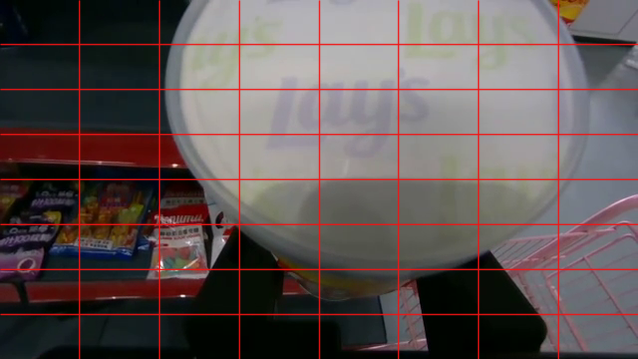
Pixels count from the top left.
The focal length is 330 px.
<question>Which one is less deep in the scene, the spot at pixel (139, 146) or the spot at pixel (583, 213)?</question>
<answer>The spot at pixel (139, 146) is the nearer one.</answer>
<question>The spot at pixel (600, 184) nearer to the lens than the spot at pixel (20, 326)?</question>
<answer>no</answer>
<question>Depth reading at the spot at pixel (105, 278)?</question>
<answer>Somewhere near 27.3 inches.</answer>
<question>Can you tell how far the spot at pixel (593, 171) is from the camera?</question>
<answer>Around 68.2 inches.</answer>
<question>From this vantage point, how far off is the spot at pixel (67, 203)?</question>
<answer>It's roughly 30.3 inches from the lens.</answer>
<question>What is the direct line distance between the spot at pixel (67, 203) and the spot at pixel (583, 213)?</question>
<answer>Best guess: 80.0 inches.</answer>
